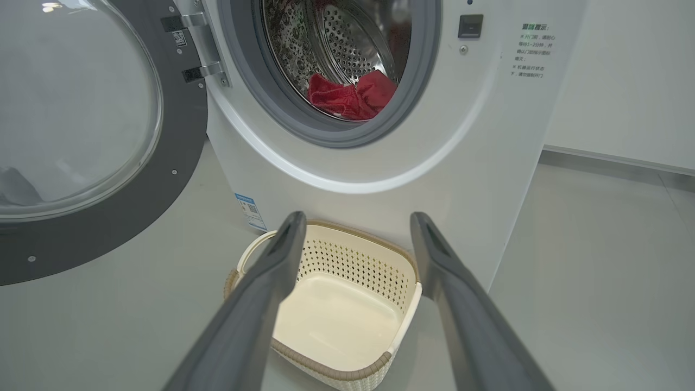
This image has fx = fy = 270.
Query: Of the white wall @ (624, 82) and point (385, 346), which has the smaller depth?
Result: point (385, 346)
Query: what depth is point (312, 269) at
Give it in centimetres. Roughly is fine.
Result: 55
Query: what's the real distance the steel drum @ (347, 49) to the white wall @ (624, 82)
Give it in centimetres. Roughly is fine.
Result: 69
